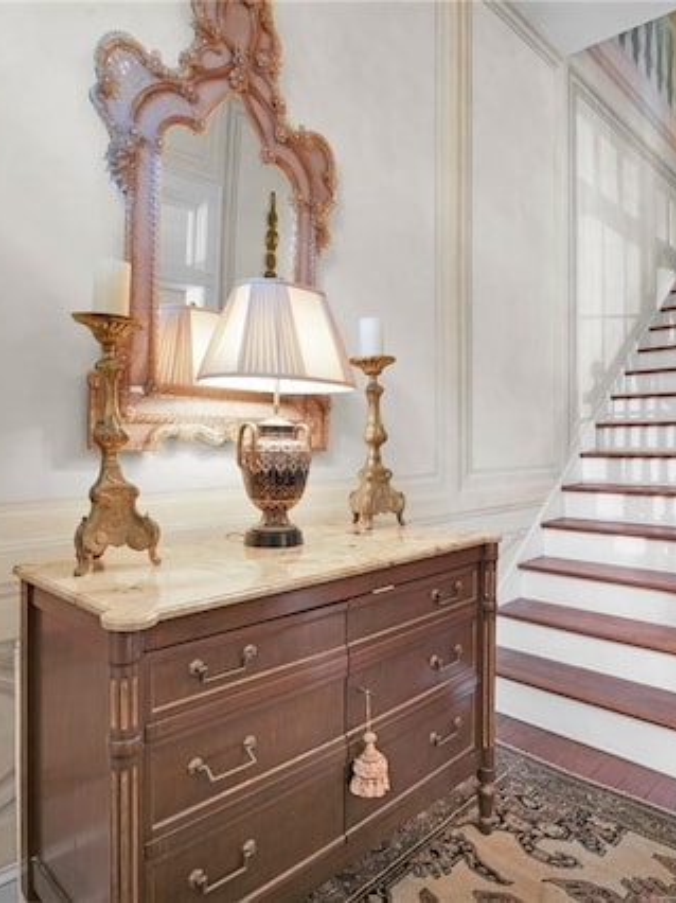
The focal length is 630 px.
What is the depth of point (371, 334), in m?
1.977
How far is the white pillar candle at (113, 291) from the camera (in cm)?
130.6
